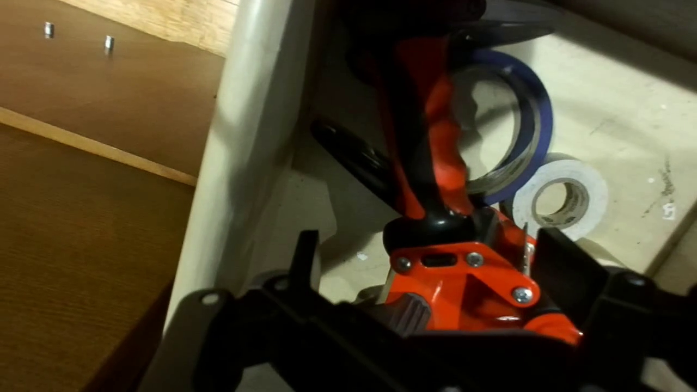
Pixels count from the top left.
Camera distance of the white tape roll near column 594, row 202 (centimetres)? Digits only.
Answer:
26
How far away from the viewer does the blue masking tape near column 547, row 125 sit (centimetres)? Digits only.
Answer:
24
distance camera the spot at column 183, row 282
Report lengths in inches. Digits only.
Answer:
5
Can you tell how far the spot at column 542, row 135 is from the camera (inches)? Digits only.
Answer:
9
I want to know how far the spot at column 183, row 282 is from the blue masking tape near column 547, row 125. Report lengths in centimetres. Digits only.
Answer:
21
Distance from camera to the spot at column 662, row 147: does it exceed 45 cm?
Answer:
No
